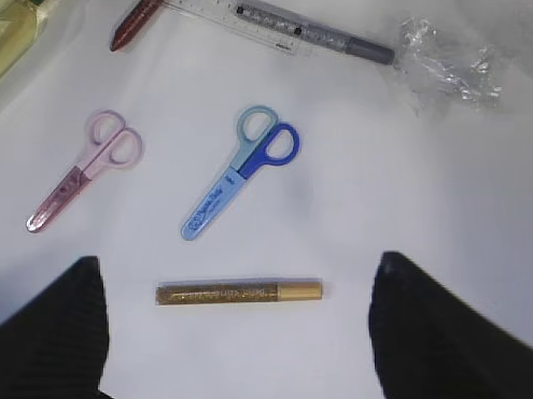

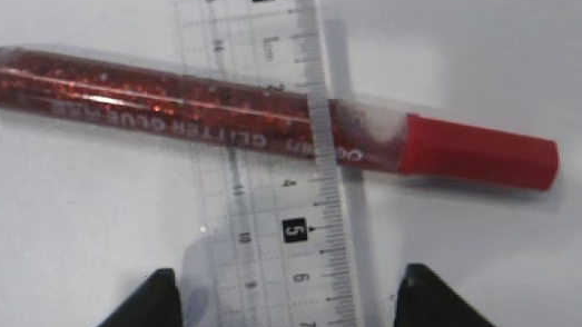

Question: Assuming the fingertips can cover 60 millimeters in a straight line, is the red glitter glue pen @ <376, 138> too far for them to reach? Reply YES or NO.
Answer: NO.

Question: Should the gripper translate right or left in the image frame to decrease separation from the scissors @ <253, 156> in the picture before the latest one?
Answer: Right.

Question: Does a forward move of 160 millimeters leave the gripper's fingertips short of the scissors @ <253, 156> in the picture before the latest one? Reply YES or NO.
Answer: YES.

